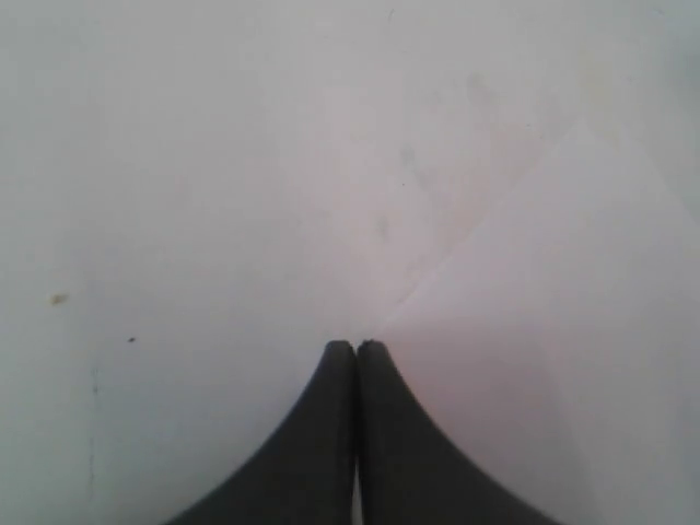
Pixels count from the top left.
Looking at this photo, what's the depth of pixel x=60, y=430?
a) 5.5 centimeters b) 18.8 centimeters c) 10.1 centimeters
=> c
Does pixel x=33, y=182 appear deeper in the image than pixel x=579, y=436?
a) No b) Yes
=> a
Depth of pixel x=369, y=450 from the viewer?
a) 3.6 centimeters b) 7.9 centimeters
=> b
